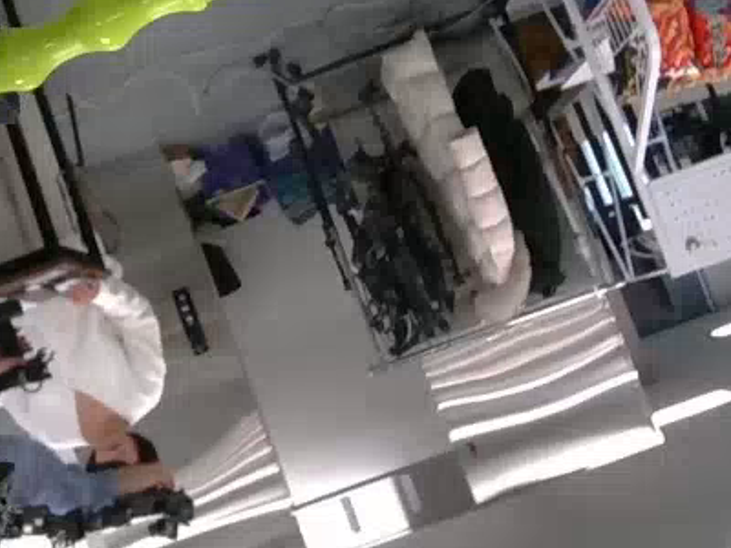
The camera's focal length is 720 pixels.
How far from the camera would you say point [346, 55] is? (in cm) Round it.
361
More than 470 cm between the camera and point [514, 189]? Answer yes or no.
No.
is the camera less than 160 cm away from point [203, 391]
Answer yes or no.
No.
Find the depth of point [492, 273]. (in cm) Round it.
329
Quick one: depth of point [139, 254]? (in cm) Round it.
379
What's the distance from my viewpoint to point [79, 105]? (in cm) Round it.
305
From where this photo was taken, how far away is point [474, 368]? (in cm) Round it.
372
